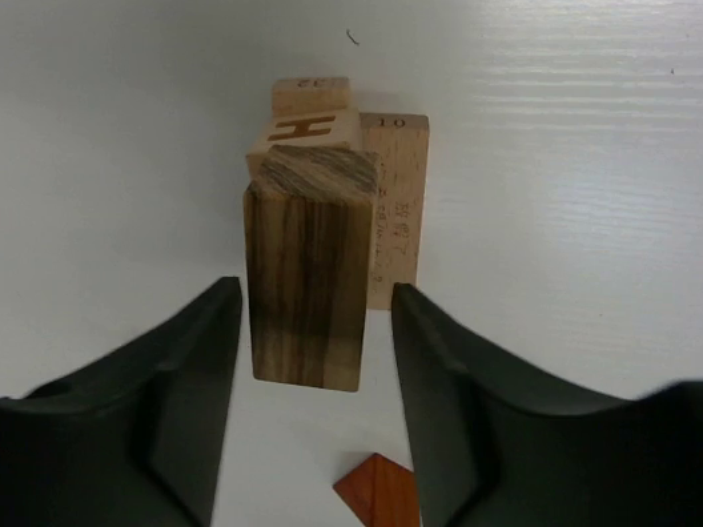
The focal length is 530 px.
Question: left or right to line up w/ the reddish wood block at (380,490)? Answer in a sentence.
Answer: In this image, the reddish wood block at (380,490) sits on the gripper's right.

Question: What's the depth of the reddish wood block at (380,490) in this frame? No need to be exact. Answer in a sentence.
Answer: In this image, the depth of the reddish wood block at (380,490) is roughly 0.25 metres.

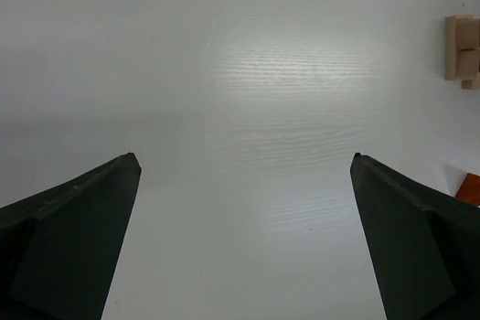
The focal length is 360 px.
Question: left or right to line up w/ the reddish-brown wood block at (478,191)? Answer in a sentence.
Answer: In this image, the reddish-brown wood block at (478,191) sits on the gripper's right.

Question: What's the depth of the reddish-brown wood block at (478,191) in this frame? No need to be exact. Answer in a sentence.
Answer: In this image, the depth of the reddish-brown wood block at (478,191) is roughly 0.43 metres.

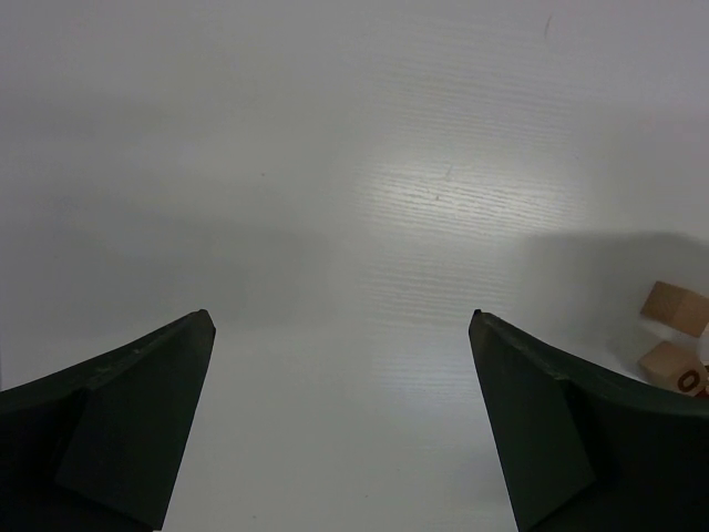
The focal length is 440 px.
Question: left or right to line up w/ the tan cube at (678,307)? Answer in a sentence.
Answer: In this image, the tan cube at (678,307) sits on the gripper's right.

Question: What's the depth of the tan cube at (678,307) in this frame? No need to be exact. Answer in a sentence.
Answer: In this image, the depth of the tan cube at (678,307) is roughly 0.32 metres.

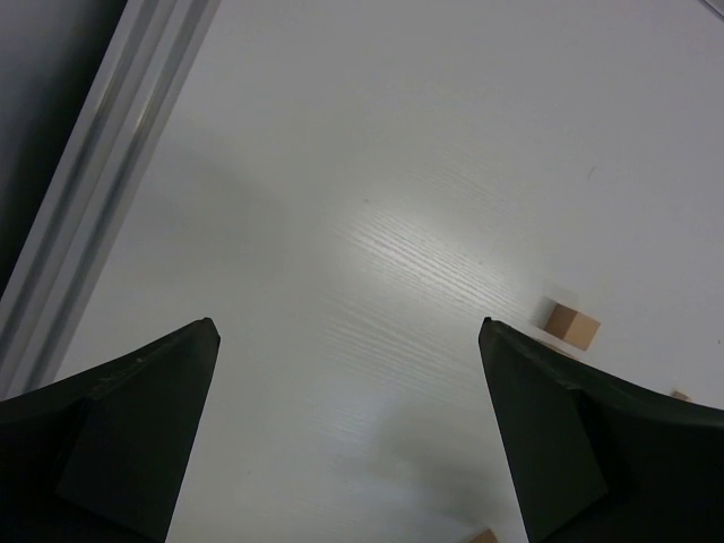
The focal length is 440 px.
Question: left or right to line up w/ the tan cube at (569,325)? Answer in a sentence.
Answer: In this image, the tan cube at (569,325) sits on the gripper's right.

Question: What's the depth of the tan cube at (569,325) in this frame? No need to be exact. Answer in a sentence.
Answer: In this image, the depth of the tan cube at (569,325) is roughly 0.40 metres.

